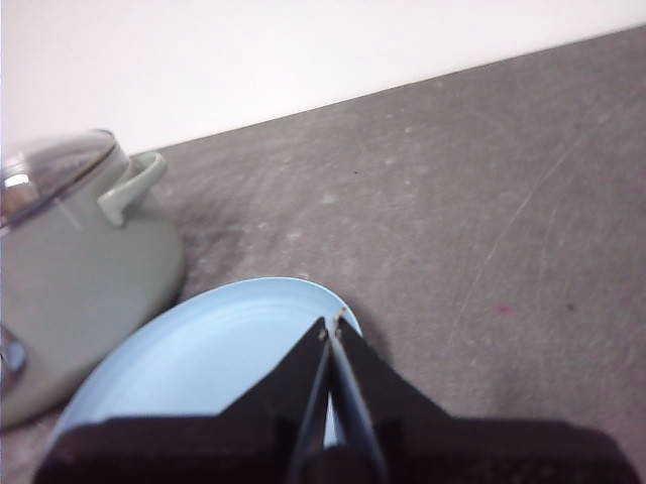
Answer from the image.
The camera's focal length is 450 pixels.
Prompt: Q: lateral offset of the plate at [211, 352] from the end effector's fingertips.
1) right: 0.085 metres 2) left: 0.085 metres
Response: 2

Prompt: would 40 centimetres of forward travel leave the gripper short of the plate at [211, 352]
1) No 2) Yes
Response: 1

